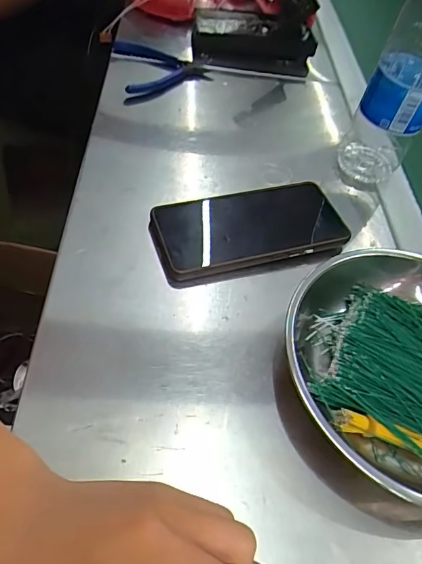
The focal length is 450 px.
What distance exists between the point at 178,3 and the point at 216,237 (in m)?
0.417

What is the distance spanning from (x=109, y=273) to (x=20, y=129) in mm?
727

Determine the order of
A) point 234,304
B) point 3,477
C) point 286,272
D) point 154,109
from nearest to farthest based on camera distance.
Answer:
point 3,477 < point 234,304 < point 286,272 < point 154,109

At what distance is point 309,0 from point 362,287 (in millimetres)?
421

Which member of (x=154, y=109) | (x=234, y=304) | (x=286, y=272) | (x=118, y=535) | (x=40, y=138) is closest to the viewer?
(x=118, y=535)

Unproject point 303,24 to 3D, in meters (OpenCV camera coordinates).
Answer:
(0.130, -0.360, 0.626)

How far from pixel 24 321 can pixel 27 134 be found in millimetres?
413

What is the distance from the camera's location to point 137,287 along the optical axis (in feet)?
1.152

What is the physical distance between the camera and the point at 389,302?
348 mm

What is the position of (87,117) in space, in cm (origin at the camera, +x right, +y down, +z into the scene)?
(-24.8, -32.8, 89.6)

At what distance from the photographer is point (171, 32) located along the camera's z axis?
2.126ft

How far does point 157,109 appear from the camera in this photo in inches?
20.26

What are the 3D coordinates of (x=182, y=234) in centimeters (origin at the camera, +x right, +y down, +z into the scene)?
(-2.3, -4.0, 37.2)

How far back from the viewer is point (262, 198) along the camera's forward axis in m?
0.413

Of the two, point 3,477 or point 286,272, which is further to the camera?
point 286,272

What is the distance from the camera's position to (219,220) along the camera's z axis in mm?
390

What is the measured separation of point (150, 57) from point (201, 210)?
0.970ft

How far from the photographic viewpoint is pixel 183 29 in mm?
645

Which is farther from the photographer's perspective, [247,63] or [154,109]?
[247,63]

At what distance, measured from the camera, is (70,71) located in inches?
33.89

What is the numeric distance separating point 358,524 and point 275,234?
23.2cm

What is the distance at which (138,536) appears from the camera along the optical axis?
0.600 feet

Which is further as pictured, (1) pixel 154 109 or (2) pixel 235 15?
(2) pixel 235 15
